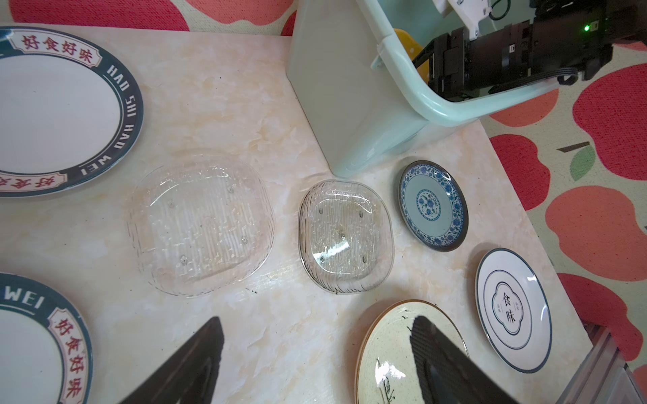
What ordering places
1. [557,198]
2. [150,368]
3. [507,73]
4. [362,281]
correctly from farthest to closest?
1. [557,198]
2. [362,281]
3. [507,73]
4. [150,368]

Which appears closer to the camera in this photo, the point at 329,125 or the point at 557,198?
the point at 329,125

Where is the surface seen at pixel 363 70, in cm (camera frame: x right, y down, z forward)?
(4.2, -11.1, 21.0)

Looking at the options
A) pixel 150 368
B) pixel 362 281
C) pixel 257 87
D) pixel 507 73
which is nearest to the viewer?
pixel 150 368

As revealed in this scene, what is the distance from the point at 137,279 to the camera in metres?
0.23

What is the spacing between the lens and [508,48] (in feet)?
0.76

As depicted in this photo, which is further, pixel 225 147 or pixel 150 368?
pixel 225 147

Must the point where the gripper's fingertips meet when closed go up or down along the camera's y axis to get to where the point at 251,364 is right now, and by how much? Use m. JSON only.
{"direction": "down", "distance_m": 0.118}

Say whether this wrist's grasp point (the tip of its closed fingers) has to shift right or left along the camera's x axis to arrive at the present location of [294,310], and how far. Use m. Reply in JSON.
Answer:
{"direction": "left", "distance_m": 0.029}

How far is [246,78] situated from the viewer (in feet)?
1.13

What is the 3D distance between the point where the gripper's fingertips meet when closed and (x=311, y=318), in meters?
0.21

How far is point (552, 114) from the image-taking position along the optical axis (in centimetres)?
47.5

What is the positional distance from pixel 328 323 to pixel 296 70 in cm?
33.4

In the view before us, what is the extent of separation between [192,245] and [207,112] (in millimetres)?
167

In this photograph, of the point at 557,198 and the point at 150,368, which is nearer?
the point at 150,368

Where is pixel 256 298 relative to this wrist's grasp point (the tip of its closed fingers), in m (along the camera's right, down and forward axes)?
(-0.072, 0.060, 0.170)

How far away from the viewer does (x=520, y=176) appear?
55.2 centimetres

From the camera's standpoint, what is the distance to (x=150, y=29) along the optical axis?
1.073ft

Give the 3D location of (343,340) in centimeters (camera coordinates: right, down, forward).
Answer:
(3.1, 16.9, 28.6)

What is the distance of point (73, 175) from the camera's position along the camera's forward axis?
0.744 ft

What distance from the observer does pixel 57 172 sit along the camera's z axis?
22.7 centimetres

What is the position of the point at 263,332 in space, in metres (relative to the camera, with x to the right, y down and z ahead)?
(-0.063, 0.143, 0.257)

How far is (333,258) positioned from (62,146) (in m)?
0.33

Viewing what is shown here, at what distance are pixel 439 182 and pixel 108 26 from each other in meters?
0.56

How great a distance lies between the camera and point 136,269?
23.2cm

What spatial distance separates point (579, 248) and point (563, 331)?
0.18 metres

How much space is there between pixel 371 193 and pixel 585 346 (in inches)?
20.93
